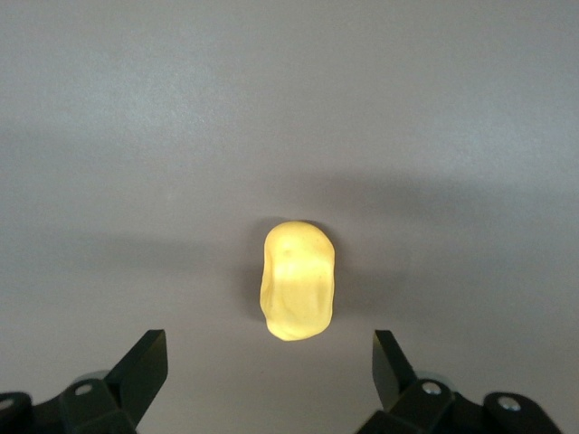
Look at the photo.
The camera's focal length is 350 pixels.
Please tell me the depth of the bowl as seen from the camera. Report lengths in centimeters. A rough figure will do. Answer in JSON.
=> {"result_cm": null}
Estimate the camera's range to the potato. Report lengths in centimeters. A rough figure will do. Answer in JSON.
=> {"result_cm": 24}
